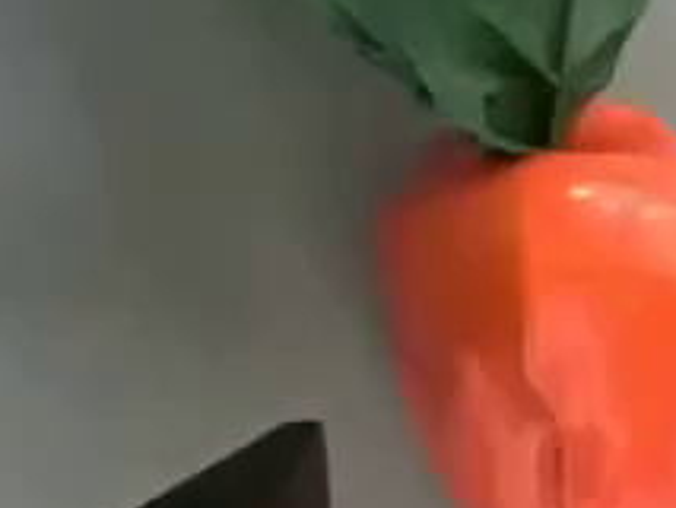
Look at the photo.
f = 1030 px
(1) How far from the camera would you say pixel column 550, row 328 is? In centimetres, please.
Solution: 10.6 centimetres.
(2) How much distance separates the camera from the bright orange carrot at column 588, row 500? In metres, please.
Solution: 0.114 metres.
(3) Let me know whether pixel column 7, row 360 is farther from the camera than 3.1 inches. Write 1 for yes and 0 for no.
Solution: 1
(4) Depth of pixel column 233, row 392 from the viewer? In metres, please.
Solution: 0.137 metres.
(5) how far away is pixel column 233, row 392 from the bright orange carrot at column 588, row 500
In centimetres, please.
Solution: 4.9 centimetres.
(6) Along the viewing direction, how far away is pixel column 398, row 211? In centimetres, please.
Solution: 12.1 centimetres.
